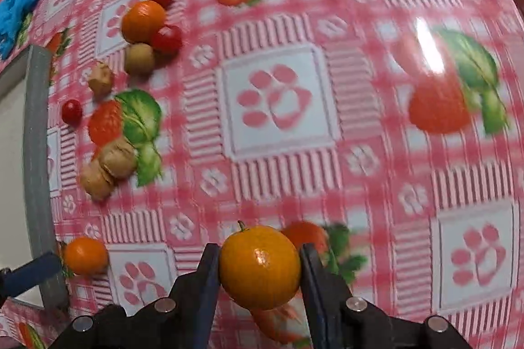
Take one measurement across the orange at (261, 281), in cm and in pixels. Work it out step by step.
True size: about 3.2 cm
Opposite edges: (253, 226), (266, 311)
Size in the image = sqrt((266 - 253)^2 + (311 - 226)^2) = 86 px
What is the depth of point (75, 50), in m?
0.234
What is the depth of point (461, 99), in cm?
15.0
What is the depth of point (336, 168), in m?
0.172
